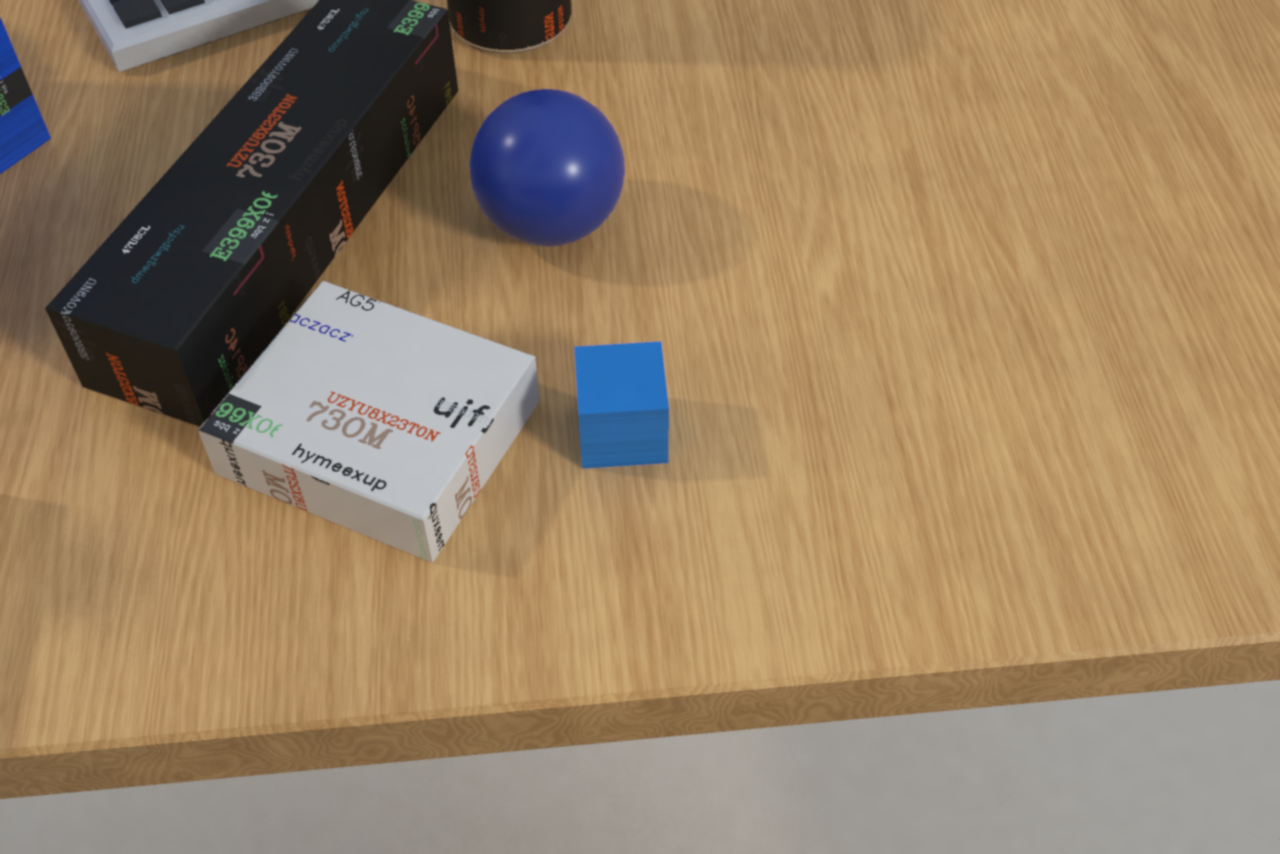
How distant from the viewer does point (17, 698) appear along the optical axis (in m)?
0.432

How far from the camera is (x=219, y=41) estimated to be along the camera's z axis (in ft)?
2.060

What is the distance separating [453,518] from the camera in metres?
0.464

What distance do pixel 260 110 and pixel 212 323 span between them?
3.93 inches

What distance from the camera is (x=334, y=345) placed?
0.485 meters

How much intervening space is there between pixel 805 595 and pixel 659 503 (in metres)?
0.057

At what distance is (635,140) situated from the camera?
58.6 centimetres

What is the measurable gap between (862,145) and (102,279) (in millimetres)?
292

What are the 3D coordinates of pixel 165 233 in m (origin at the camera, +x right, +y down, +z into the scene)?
(-0.161, -0.066, 0.495)

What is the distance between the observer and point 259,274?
0.497 metres

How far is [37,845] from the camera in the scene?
139.4 cm

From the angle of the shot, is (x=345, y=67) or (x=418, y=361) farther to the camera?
(x=345, y=67)

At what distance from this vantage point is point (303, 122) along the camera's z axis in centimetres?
53.0

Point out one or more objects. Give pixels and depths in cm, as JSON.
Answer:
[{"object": "ball", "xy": [547, 167], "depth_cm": 50.6}]

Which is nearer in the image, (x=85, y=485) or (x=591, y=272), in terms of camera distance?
(x=85, y=485)

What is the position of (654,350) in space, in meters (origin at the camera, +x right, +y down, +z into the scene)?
(0.005, -0.025, 0.478)

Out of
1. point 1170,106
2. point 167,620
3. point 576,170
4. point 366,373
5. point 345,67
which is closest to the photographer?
point 167,620

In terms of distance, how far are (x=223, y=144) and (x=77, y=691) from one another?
0.202 meters
